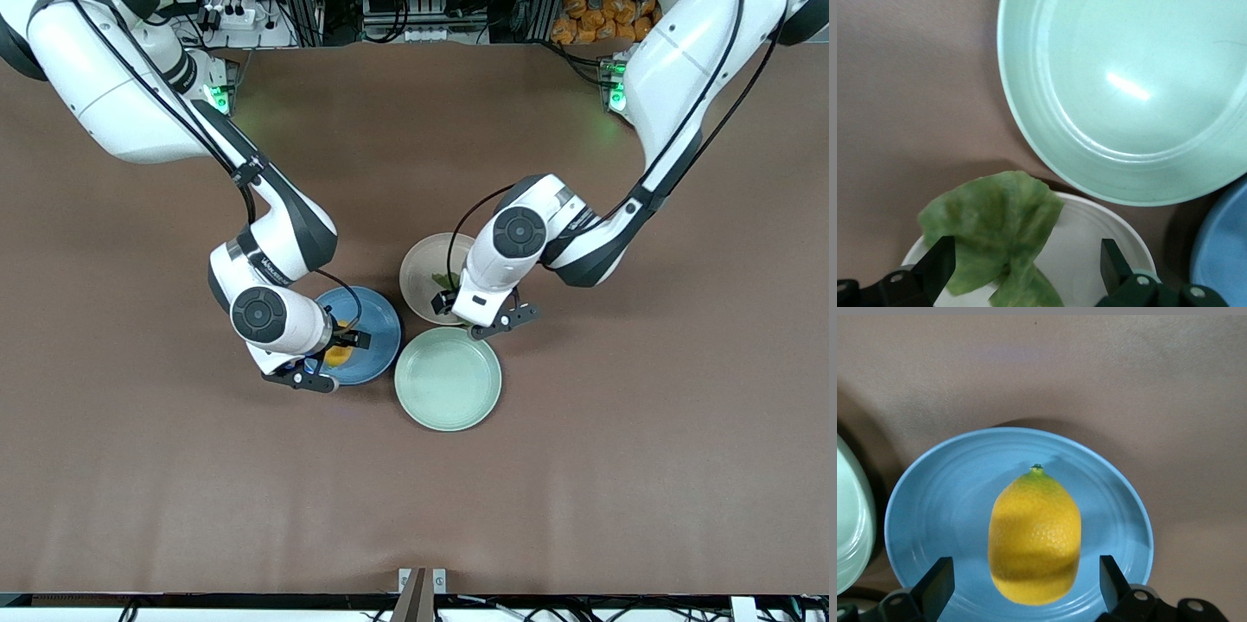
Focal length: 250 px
Q1. Work out how far point (1226, 592) is from the camera's viewpoint. (in centimeters) No need to be exact.
A1. 21

Q2. Work out how far point (993, 525) is from the camera's viewpoint. (in centimeters) No need to be exact.
A2. 15

Q3. Work out how far the lemon at (1034, 535) is from the camera's viewpoint. (in centimeters) No need to be exact.
A3. 14

Q4. Work out how far the blue plate at (927, 506) is from the camera's viewpoint. (in centimeters) No need to be exact.
A4. 19

Q5. Work out how far point (1169, 465) is from the camera's viewpoint. (in centimeters) No need to be exact.
A5. 18

Q6. Work out how far point (887, 485) is from the camera's viewpoint. (in centimeters) No need to be exact.
A6. 20

